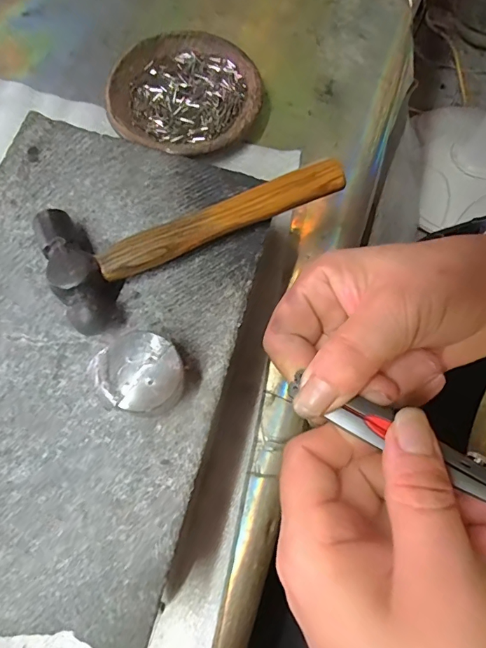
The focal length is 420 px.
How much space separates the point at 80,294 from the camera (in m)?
0.19

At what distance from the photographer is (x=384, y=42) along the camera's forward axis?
341 mm

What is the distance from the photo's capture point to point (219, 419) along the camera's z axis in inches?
9.80

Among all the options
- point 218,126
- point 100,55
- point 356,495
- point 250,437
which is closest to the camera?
point 356,495

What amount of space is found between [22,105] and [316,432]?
32.3cm

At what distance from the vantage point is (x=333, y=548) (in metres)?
0.14

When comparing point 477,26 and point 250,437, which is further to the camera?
point 477,26

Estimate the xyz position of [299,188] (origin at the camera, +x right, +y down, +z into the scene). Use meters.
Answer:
(0.029, -0.070, 0.215)

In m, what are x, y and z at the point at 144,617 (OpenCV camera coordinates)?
(-0.039, 0.116, 0.164)

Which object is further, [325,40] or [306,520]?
[325,40]

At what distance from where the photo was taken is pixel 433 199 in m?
0.86

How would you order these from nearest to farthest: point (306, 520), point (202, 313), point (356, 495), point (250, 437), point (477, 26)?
point (306, 520)
point (356, 495)
point (202, 313)
point (250, 437)
point (477, 26)

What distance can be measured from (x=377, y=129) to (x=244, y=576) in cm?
31.7

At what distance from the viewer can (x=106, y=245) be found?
21.6cm

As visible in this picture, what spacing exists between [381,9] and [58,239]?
1.127 ft

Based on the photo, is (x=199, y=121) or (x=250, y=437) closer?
(x=250, y=437)

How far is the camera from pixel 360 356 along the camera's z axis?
15.7cm

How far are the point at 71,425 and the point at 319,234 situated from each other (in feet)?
0.64

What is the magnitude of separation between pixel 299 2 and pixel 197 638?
1.501ft

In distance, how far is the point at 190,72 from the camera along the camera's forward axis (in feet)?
1.05

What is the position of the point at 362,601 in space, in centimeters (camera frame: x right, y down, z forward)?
(3.5, 8.1, 12.3)

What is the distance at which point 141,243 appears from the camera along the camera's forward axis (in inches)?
7.79

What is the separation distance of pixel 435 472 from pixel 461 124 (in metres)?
1.04
